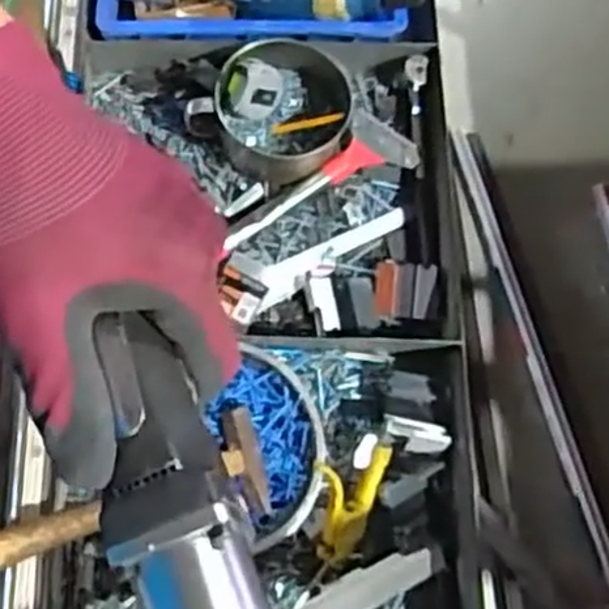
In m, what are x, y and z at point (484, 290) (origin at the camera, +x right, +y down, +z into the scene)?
(0.294, -0.031, 1.537)

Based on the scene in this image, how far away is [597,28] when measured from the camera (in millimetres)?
1646

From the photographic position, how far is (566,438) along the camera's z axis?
5.034ft

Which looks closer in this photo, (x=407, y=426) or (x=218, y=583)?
(x=218, y=583)

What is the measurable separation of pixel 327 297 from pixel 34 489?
38.5 centimetres

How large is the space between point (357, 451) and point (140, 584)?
26.22 inches

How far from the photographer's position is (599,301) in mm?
1580

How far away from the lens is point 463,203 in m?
1.55

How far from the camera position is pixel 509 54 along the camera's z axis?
1.67 m

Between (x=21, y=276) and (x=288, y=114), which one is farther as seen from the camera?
(x=288, y=114)

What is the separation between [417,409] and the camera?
0.94 m

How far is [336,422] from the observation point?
0.96m

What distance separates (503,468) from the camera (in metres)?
1.48

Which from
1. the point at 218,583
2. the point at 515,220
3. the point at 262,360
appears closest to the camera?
the point at 218,583

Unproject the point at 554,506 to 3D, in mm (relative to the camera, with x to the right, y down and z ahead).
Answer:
(377, 307, 1486)

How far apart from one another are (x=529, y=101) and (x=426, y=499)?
3.280 ft

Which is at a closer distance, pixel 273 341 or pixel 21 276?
pixel 21 276

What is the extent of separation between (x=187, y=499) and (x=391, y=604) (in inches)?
25.93

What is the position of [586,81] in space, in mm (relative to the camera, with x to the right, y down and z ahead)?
(518, -426, 1684)

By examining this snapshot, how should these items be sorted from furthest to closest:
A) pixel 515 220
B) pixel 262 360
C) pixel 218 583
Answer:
pixel 515 220, pixel 262 360, pixel 218 583

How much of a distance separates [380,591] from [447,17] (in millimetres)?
1147

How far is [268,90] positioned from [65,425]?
27.78 inches

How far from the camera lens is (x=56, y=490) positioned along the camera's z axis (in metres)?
0.71
